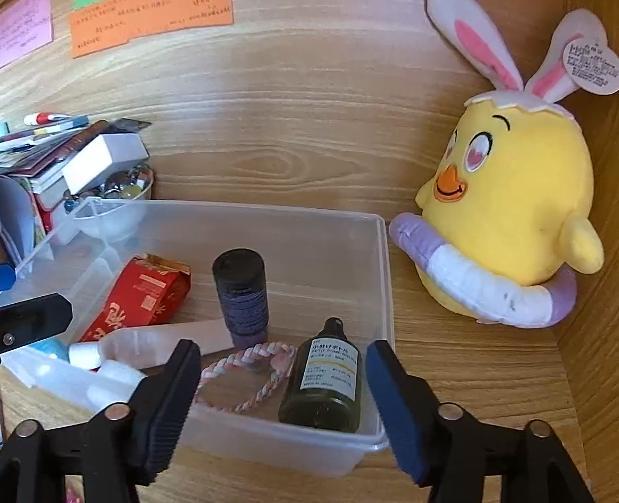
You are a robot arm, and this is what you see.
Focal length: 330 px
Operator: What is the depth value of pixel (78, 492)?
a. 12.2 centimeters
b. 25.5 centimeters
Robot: a
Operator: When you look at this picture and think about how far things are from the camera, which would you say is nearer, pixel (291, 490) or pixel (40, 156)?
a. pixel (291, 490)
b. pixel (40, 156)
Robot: a
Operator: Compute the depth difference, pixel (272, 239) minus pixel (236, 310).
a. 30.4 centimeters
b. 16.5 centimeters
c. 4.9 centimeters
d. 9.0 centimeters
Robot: d
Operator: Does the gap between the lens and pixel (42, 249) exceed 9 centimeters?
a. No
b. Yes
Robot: b
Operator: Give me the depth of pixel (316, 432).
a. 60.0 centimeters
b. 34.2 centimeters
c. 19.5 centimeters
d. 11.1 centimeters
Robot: d
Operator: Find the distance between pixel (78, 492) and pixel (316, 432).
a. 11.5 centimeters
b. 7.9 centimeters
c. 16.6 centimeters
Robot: c
